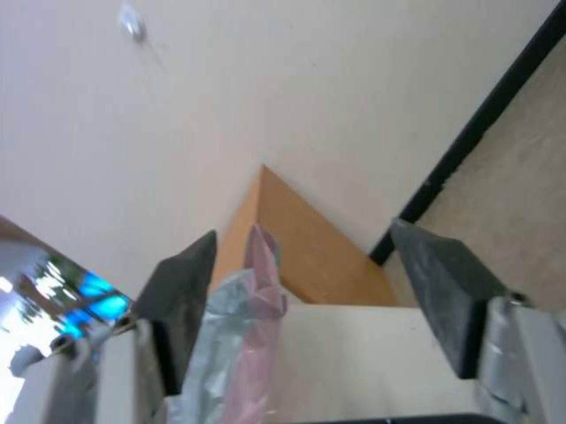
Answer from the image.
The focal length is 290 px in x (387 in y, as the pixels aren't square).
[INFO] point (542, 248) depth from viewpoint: 53.0 centimetres.
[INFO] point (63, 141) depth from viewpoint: 73.7 centimetres.
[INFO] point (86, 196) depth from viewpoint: 79.2 centimetres.
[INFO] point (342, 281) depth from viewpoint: 62.0 centimetres.
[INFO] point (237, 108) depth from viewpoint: 71.4 centimetres.
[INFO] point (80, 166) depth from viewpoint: 76.1 centimetres.
